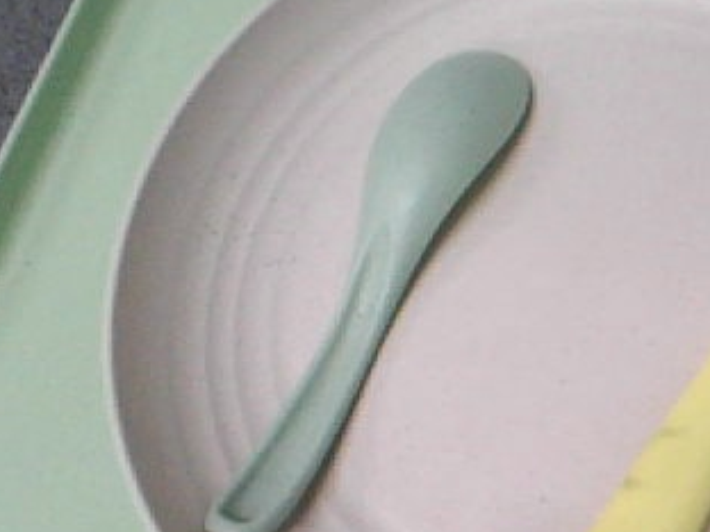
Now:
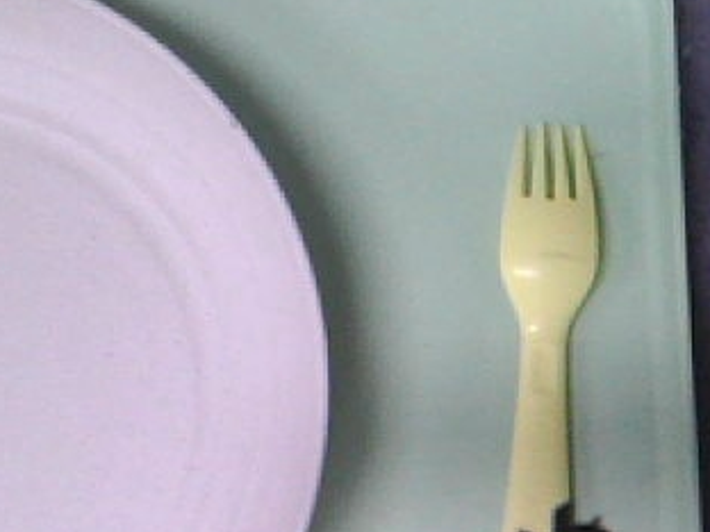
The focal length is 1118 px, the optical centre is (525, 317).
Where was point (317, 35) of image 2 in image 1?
out of view
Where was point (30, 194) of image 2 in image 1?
out of view
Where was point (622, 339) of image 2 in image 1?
out of view
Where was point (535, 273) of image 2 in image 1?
out of view
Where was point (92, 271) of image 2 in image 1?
out of view
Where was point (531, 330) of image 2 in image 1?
out of view
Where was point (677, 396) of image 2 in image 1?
out of view
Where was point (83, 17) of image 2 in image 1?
out of view
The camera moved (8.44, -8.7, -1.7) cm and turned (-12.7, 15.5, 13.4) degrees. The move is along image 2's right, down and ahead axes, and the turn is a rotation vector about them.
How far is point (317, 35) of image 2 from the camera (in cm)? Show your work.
Match in image 1: out of view, so can't triangulate
Depth ≈ 30.8 cm
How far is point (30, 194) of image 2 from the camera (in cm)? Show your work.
Match in image 1: out of view, so can't triangulate
Depth ≈ 29.8 cm
